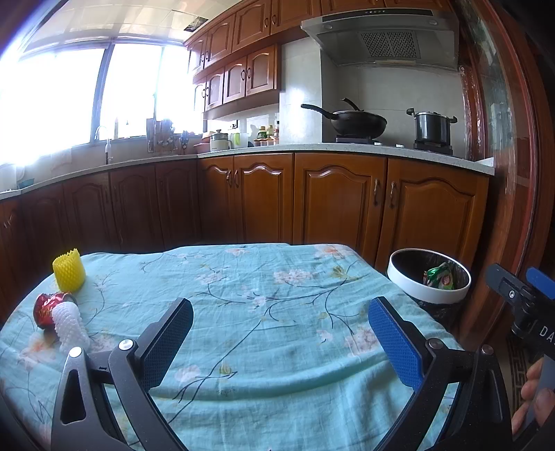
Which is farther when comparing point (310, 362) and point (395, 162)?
point (395, 162)

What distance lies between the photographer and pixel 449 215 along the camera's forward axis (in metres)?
0.69

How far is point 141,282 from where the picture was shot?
381mm

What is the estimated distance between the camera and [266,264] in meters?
0.45

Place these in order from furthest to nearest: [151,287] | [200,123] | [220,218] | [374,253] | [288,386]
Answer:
[200,123] > [220,218] > [374,253] > [151,287] > [288,386]

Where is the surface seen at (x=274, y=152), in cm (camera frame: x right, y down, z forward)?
(-3.4, -42.9, 106.9)

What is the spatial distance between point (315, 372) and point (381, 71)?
1680mm

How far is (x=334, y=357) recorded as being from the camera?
0.22 m

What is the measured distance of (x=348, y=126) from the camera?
966mm

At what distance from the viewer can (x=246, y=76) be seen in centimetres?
134.8

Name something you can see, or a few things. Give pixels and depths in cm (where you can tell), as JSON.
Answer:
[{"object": "desk", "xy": [264, 278], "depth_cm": 40.2}, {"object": "white foam net sleeve", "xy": [69, 328]}, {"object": "crumpled red wrapper", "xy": [47, 309]}, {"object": "yellow foam net sleeve", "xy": [68, 270]}]

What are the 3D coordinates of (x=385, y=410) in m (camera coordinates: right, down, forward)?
(0.099, 0.165, 0.140)

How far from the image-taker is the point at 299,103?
1.22 meters

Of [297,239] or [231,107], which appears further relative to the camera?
[231,107]

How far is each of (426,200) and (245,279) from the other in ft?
2.49

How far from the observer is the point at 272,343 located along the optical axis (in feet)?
0.83

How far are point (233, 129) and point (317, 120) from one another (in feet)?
3.44

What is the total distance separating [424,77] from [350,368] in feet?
5.41
